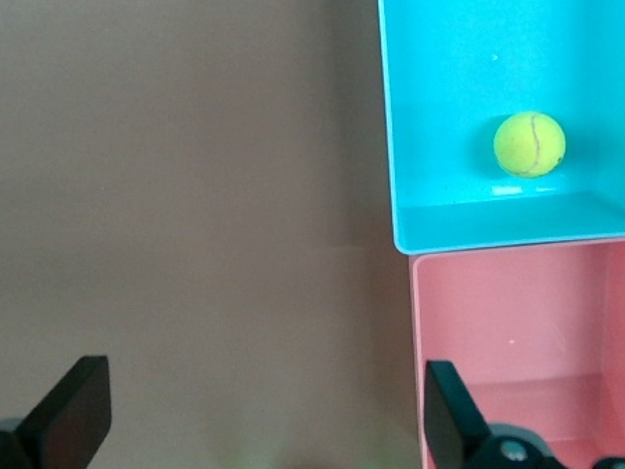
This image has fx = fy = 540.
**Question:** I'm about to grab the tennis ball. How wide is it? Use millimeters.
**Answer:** 63 millimeters

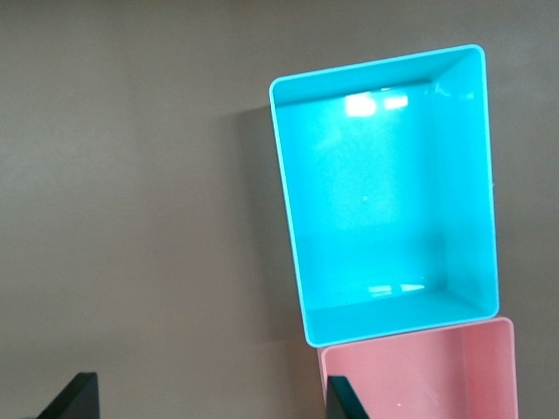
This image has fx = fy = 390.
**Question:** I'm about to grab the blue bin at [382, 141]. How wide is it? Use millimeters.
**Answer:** 249 millimeters

